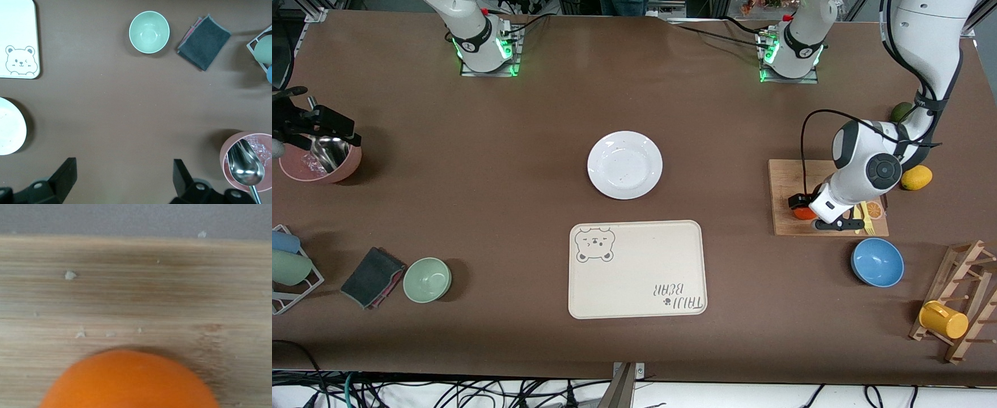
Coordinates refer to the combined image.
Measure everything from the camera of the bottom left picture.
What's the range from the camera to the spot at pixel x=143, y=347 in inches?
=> 6.4 inches
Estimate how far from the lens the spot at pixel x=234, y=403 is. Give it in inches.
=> 6.6 inches
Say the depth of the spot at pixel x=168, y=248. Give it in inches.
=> 6.0 inches
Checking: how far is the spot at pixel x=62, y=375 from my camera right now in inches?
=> 5.6 inches
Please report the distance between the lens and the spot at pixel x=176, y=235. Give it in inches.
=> 6.5 inches
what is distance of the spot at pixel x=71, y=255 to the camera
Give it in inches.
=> 6.1 inches
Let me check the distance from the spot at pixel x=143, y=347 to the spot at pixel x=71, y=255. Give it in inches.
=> 2.0 inches
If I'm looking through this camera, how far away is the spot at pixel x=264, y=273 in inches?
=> 6.0 inches
